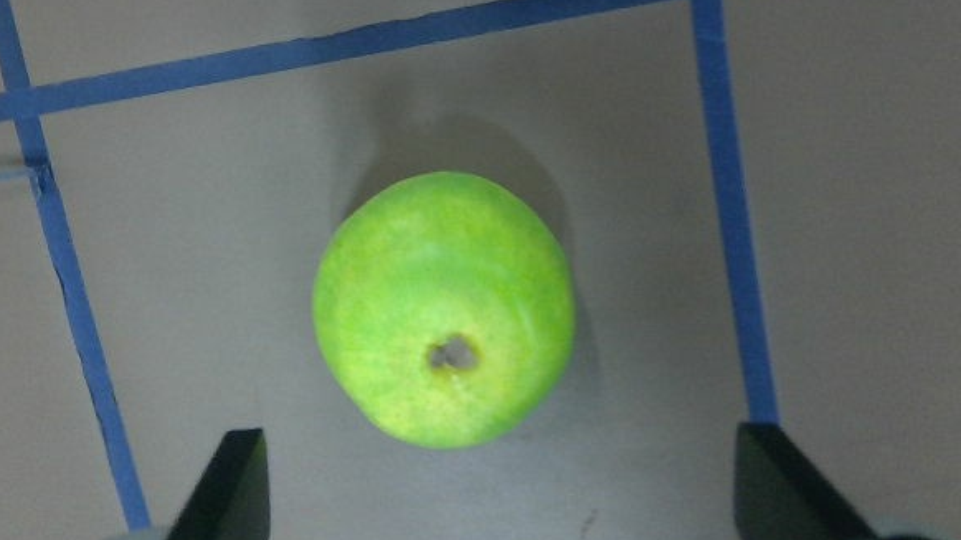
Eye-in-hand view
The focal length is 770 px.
Looking at the image, does the apple at x=444, y=309 sit to the right of the end effector? Answer yes or no.
no
Up or down from the gripper's aim in the wrist cam: how far to the apple at x=444, y=309? Answer in a sentence.
In gripper coordinates, the vertical delta from the gripper's pointing axis to the apple at x=444, y=309 is 1.4 cm up.
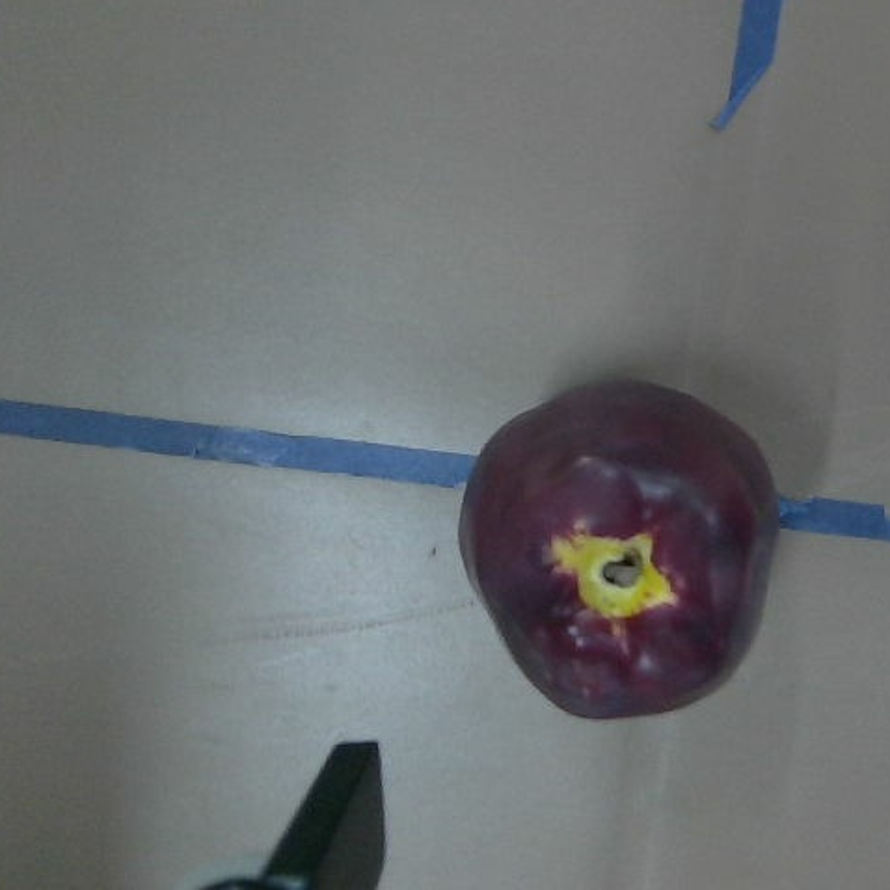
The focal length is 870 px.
Up or down from the gripper's aim in the wrist cam: how far to the apple at x=620, y=546? Answer in a sentence.
In gripper coordinates, the vertical delta from the gripper's pointing axis to the apple at x=620, y=546 is 3.6 cm up.
